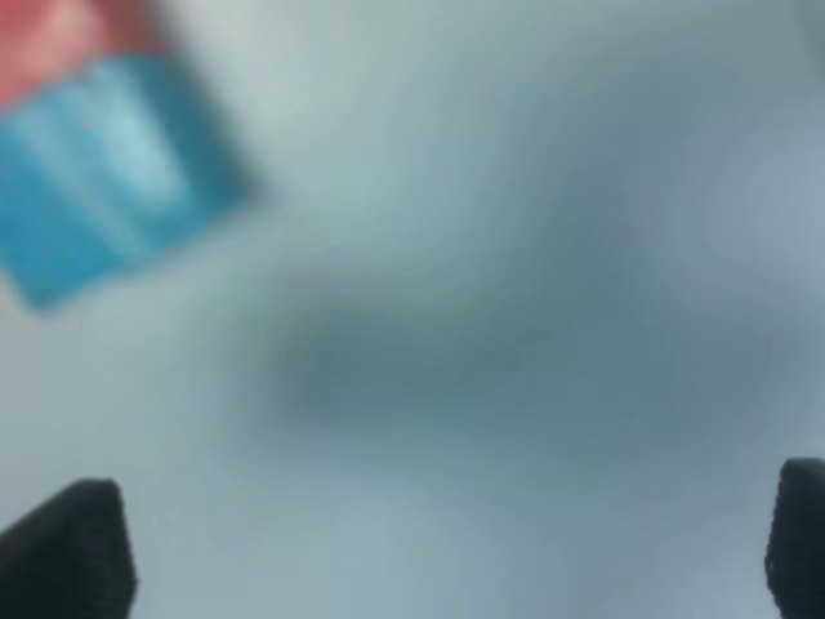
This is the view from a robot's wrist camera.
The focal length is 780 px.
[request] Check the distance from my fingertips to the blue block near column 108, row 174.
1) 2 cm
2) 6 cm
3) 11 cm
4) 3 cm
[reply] 3
